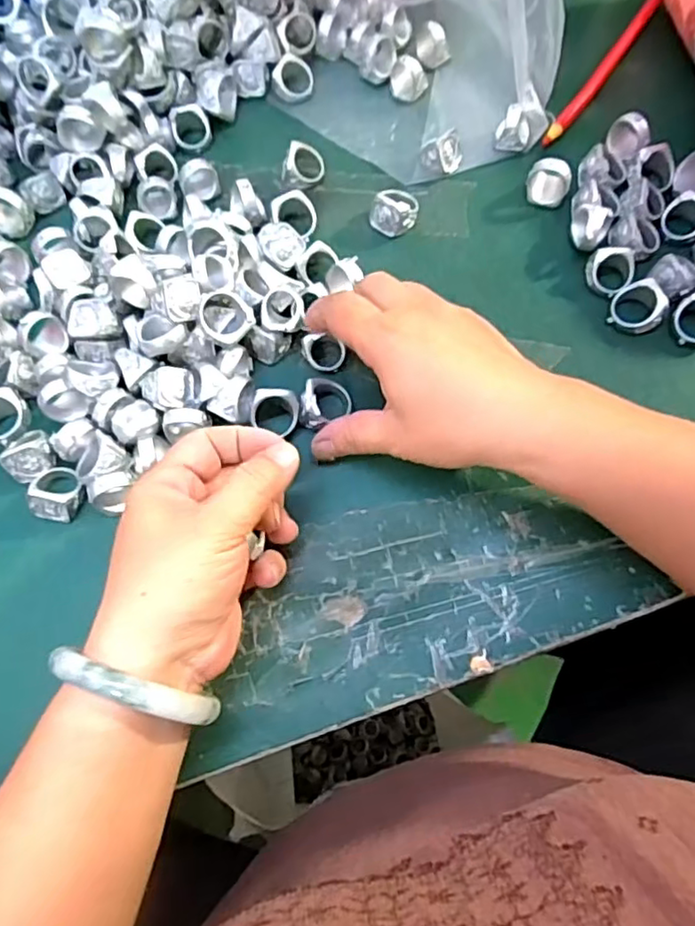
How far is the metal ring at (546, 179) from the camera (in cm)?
38.4
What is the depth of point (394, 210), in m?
0.38
